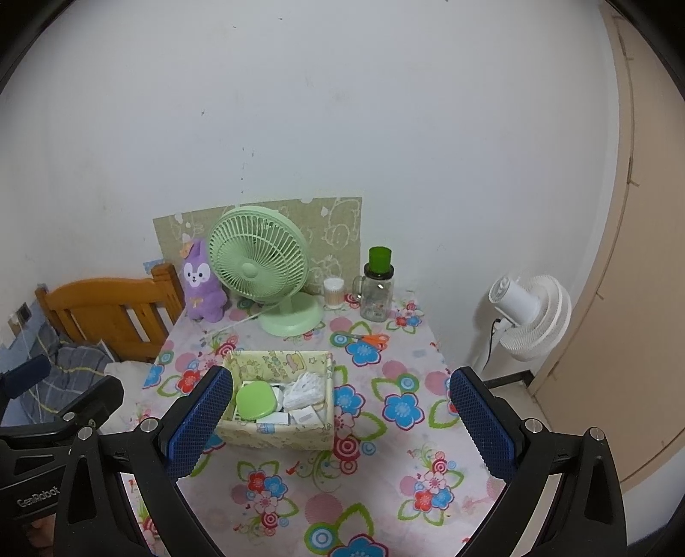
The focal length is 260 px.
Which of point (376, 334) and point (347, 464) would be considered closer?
point (347, 464)

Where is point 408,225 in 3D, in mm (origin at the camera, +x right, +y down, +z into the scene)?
(184, -185, 684)

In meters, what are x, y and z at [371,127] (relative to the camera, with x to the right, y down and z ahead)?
(0.073, -0.393, 0.532)

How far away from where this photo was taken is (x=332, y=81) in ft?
1.508

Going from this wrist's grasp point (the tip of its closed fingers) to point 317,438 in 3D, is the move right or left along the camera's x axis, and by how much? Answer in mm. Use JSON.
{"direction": "left", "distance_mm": 36}

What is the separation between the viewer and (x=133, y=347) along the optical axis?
81.4 centimetres

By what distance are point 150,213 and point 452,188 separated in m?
0.849

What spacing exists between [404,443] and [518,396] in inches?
48.03

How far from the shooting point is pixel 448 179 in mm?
614

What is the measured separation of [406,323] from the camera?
66.0 centimetres

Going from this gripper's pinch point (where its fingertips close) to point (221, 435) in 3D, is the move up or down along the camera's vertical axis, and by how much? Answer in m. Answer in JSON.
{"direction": "down", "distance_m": 0.197}

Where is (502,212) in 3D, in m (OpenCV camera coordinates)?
(0.498, -0.249, 0.672)

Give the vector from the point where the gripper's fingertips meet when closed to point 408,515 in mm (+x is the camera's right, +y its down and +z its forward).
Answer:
(101, 300, 156)

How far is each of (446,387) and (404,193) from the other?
1.563ft

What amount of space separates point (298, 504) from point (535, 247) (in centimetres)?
100.9

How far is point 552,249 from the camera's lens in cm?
75.7

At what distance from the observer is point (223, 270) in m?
0.496

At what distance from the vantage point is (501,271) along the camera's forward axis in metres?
0.792

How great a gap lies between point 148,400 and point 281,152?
2.147 feet

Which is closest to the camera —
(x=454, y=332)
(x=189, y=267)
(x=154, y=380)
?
(x=154, y=380)

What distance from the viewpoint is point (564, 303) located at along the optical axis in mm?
551

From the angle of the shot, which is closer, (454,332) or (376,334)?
(376,334)

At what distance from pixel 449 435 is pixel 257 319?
539mm

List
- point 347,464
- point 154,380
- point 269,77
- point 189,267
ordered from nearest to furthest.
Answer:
point 347,464, point 269,77, point 154,380, point 189,267

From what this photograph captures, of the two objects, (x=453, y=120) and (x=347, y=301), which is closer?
(x=453, y=120)

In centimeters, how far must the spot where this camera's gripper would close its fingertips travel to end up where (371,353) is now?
46.6

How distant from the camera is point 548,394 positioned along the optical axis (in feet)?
3.320
